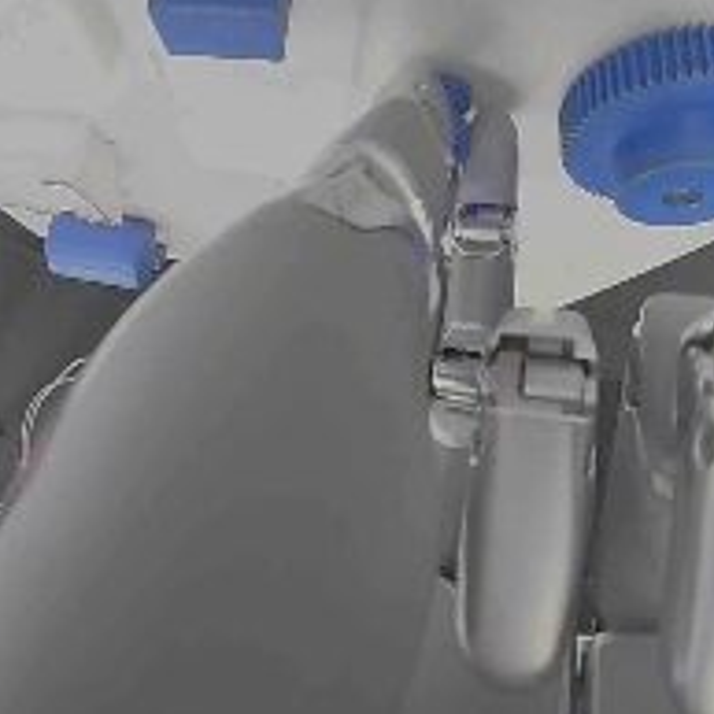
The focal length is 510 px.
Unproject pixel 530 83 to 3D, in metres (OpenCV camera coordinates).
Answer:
(0.042, -0.050, 0.108)

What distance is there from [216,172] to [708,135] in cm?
16.0

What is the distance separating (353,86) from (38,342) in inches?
51.82

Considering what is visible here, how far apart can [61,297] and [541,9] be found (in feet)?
4.30

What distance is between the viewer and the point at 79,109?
0.453 ft

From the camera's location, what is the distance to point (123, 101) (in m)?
0.13

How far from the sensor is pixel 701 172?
0.304 feet

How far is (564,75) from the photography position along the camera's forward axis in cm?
10.3

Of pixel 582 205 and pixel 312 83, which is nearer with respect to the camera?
pixel 312 83

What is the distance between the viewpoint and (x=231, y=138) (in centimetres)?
15.0

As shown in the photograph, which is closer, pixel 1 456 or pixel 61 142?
pixel 61 142

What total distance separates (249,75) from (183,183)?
9.8 cm

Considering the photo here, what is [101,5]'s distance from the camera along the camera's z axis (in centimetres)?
9.6

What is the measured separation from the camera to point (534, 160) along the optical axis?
0.14 metres

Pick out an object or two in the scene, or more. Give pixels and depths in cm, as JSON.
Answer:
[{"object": "blue gear", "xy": [678, 116], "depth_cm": 9.0}]

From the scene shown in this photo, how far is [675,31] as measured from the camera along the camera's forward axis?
8.2 centimetres

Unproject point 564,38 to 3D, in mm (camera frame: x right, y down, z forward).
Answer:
(44, -51, 92)
